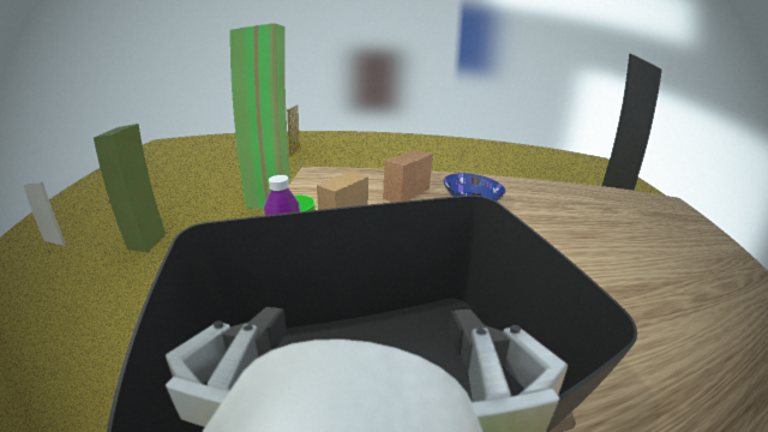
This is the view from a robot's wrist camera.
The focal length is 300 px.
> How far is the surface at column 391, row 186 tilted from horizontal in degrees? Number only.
90
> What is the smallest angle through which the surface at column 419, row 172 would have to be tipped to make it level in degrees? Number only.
90
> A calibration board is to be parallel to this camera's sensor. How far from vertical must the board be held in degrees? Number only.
29
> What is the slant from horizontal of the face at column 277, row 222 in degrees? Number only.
89
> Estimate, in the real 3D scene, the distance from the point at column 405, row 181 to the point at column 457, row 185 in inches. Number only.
7
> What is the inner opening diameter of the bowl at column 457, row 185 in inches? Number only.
6
